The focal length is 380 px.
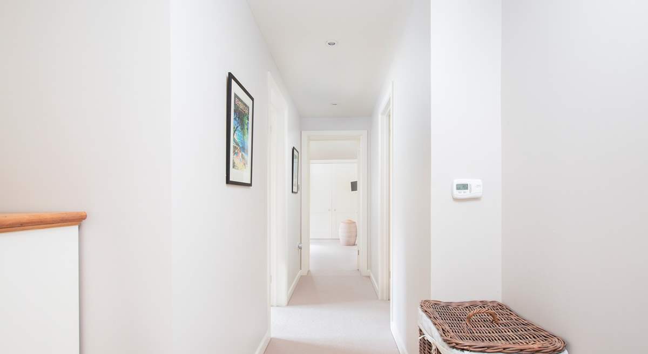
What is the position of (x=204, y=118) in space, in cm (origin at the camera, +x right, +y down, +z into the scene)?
(-50, -25, 159)

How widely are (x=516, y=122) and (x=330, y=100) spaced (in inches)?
120

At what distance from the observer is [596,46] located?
46.8 inches

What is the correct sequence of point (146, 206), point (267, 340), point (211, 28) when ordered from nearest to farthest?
1. point (146, 206)
2. point (211, 28)
3. point (267, 340)

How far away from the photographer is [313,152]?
31.0 feet

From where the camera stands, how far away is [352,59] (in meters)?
3.19

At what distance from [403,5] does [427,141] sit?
0.96m

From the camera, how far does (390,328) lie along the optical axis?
126 inches

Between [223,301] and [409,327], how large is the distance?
121 cm

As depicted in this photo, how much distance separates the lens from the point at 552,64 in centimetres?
140

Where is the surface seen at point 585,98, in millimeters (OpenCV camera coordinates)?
(860, -257, 1233)

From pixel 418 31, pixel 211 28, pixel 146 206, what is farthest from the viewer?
pixel 418 31

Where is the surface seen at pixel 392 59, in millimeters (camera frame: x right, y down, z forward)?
(569, -977, 3127)

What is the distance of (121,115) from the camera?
1.28 meters

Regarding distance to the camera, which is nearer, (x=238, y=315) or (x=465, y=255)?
(x=465, y=255)

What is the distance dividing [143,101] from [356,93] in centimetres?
317

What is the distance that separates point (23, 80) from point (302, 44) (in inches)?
74.9

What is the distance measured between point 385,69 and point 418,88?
143 centimetres

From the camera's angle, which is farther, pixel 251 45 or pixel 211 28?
pixel 251 45

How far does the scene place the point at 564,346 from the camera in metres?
1.27

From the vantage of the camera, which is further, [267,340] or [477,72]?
[267,340]

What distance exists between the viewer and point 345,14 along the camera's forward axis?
2.40m

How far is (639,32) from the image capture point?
41.4 inches
